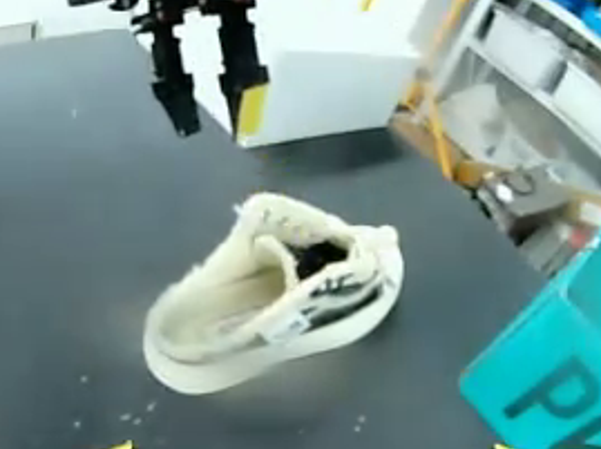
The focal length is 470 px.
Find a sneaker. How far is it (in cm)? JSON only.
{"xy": [300, 284], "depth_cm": 34.0}
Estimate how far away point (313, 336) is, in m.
0.391
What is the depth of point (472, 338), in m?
0.500
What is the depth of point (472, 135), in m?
2.476
